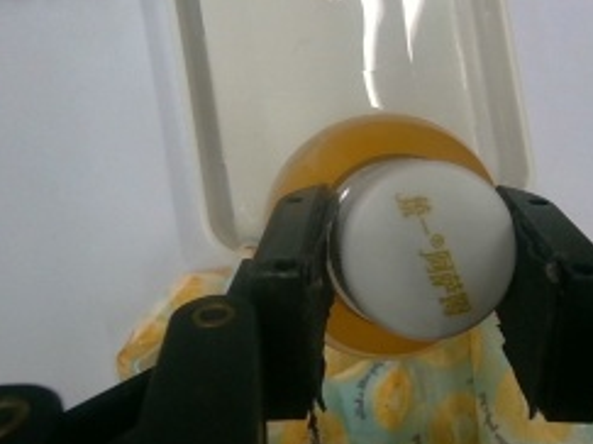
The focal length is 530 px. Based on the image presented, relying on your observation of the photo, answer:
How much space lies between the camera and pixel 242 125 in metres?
0.338

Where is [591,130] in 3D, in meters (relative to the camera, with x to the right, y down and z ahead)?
(0.219, -0.068, 0.368)

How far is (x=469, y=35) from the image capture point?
35.2 cm

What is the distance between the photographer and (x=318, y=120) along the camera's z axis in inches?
13.50

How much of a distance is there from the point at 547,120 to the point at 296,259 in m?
0.347

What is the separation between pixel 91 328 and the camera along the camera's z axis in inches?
13.02

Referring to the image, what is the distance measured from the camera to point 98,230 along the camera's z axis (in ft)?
1.085

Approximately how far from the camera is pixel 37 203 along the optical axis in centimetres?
32.7

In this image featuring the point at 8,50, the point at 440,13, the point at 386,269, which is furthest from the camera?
the point at 440,13

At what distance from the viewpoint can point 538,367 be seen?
3.05 inches

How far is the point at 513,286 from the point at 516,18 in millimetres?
335

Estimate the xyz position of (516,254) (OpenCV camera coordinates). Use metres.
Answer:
(0.038, 0.006, 0.088)

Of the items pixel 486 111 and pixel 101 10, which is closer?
pixel 101 10

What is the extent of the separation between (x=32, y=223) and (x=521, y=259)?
0.306 m

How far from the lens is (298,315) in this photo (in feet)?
0.252

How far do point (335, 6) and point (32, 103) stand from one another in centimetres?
19.3

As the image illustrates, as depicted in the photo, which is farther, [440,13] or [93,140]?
[440,13]

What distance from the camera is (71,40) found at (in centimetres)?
32.7

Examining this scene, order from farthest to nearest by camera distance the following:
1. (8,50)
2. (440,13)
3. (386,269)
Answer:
(440,13), (8,50), (386,269)

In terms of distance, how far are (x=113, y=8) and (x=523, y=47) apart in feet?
0.899

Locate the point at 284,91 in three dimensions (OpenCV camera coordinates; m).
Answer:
(-0.007, -0.084, 0.340)

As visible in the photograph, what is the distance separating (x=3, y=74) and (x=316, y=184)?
0.277 meters
